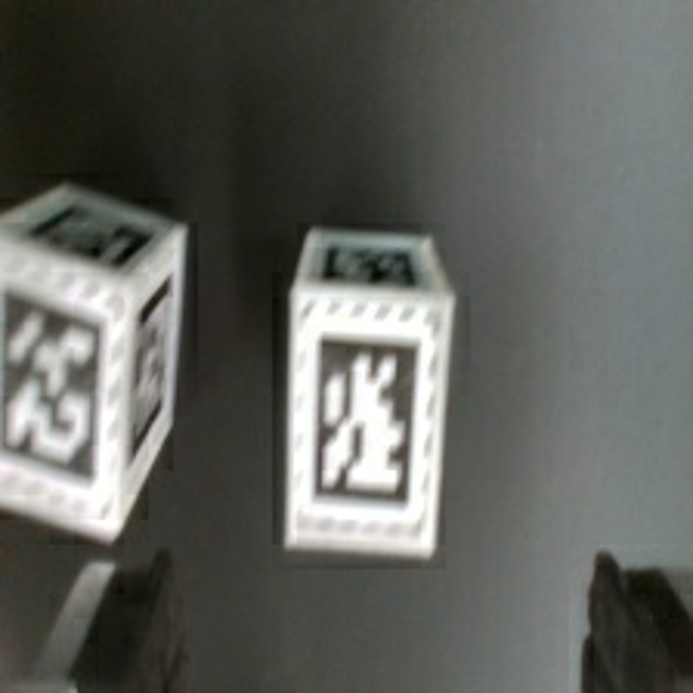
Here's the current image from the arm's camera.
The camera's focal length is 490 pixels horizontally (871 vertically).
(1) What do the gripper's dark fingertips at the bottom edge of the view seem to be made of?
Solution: Rubber or plastic
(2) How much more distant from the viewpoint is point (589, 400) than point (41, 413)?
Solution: 32 millimetres
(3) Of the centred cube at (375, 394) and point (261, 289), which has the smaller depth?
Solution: the centred cube at (375, 394)
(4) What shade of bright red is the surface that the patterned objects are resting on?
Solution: It isn't red; it's grey
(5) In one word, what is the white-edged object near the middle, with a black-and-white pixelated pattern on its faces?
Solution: Block
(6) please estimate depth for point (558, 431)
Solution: 132 millimetres
